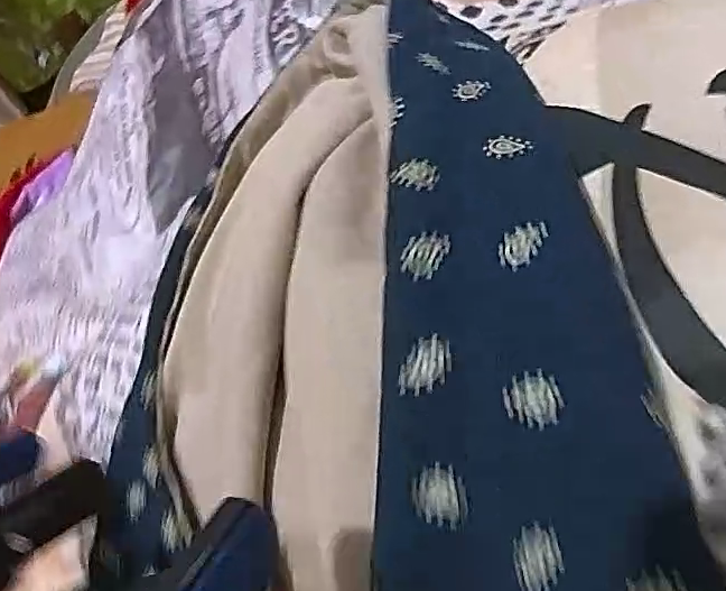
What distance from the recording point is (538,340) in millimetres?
138

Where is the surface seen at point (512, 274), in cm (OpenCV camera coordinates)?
(3.3, -0.5, 14.8)

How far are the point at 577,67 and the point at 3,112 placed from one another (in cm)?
172.9

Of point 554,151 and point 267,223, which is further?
point 267,223

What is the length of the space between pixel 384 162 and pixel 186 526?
4.99 inches

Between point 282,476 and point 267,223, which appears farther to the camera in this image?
point 267,223

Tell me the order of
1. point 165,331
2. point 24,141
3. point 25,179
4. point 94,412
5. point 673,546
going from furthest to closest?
point 24,141
point 25,179
point 94,412
point 165,331
point 673,546

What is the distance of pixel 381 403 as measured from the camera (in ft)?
0.49

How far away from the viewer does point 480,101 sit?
0.619 ft

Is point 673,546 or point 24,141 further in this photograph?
point 24,141

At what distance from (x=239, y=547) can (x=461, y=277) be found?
0.08 metres

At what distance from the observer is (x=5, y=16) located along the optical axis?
1.28m

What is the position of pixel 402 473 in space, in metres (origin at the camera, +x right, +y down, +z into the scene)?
(0.007, 0.037, 0.141)

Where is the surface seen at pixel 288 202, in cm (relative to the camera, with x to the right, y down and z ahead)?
(-2.3, -2.8, 20.6)

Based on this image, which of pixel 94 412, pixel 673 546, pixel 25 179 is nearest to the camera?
pixel 673 546

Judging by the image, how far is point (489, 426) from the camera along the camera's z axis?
0.444 ft

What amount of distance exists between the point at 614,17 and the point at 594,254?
0.386 ft

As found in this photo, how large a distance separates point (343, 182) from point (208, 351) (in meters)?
0.07

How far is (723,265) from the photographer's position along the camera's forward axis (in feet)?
0.46

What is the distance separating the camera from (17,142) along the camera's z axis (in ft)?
2.61

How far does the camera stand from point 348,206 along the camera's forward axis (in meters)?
0.19

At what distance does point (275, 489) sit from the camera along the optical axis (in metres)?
0.18

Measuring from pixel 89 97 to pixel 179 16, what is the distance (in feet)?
1.35
